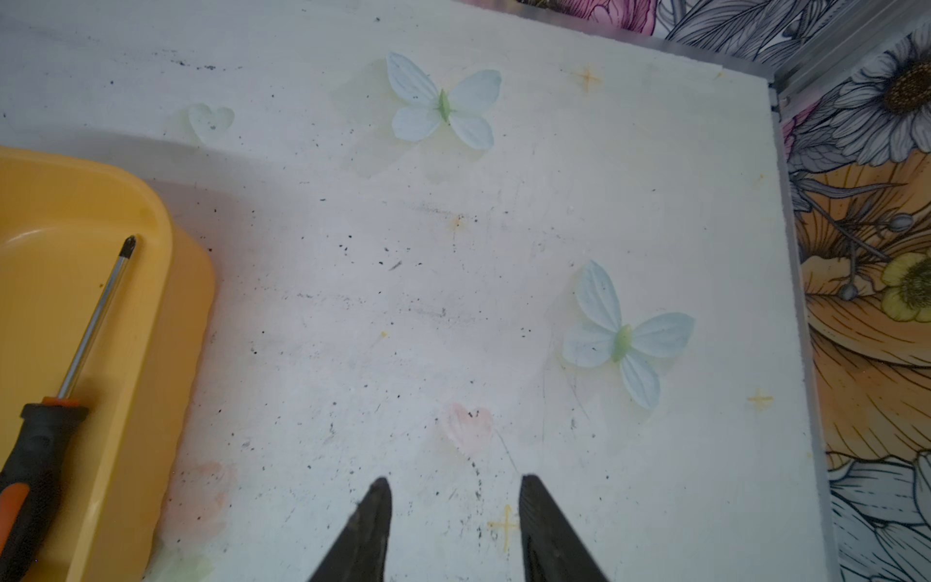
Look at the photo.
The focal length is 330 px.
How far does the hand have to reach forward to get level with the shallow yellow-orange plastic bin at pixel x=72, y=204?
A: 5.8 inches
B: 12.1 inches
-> A
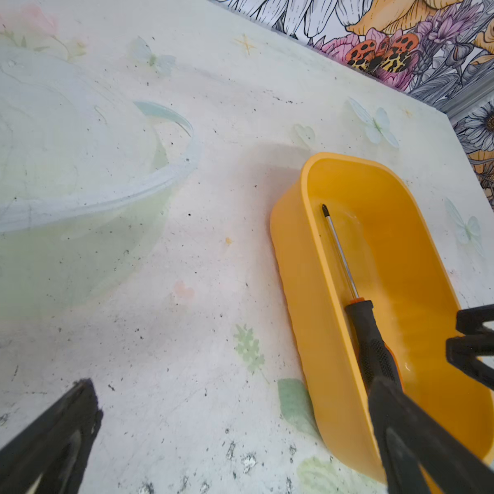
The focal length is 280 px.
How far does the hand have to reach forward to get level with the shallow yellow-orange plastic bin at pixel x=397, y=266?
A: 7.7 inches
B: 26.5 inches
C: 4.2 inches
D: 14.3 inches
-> A
